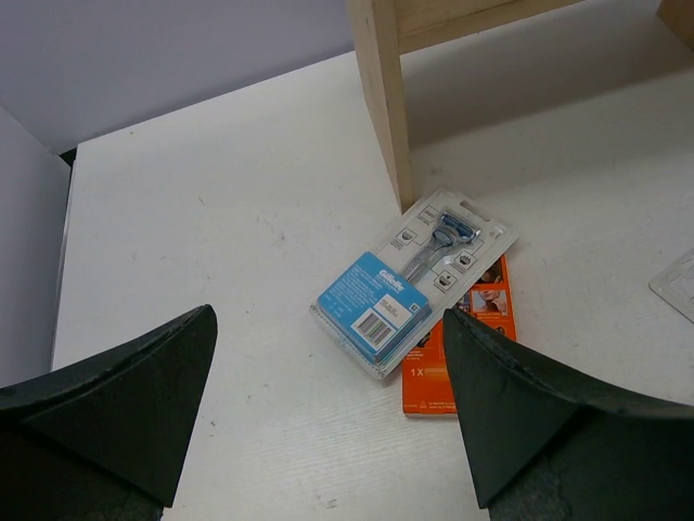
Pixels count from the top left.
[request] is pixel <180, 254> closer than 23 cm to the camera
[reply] No
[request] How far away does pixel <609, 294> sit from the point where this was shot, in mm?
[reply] 388
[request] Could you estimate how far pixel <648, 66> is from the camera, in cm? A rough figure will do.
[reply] 50
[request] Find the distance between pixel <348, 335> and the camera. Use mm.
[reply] 381
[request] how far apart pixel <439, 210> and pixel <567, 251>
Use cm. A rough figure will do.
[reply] 13
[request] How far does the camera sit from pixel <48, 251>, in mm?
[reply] 581
